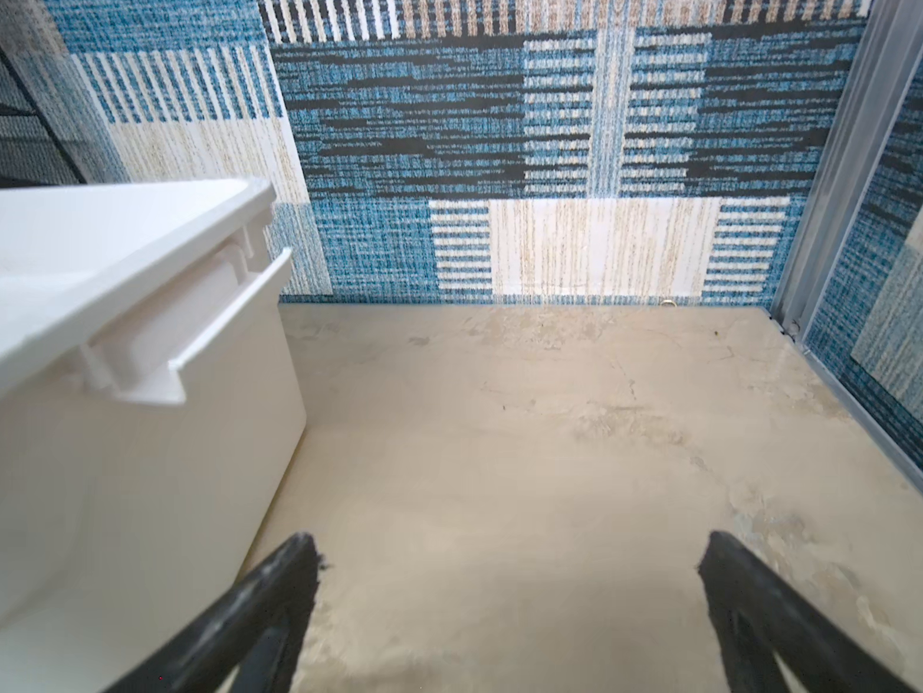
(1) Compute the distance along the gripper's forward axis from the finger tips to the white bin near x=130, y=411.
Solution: 2.6 inches
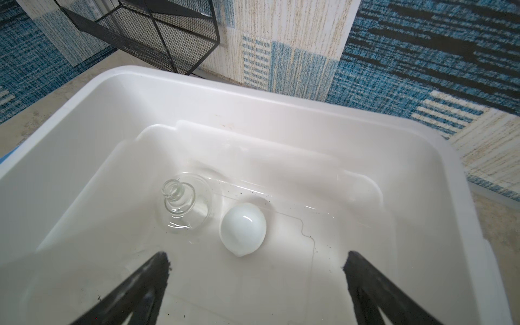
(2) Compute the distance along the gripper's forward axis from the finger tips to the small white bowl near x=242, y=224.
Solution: 5.6 inches
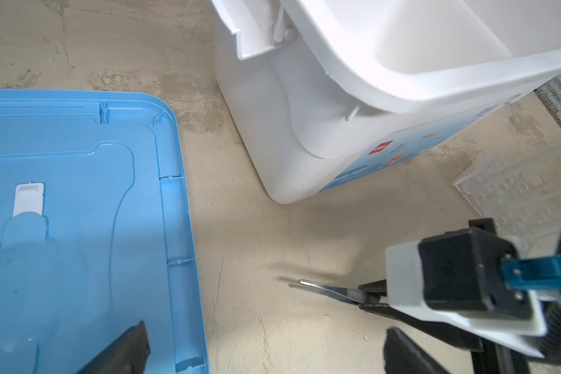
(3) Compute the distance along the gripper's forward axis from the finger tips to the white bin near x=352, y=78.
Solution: 1.9 inches
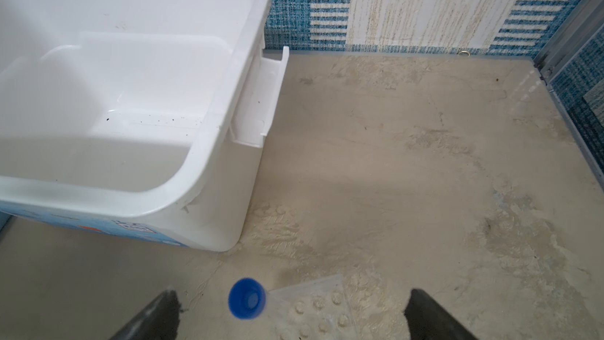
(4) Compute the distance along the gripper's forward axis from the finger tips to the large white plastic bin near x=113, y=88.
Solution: 12.6 inches
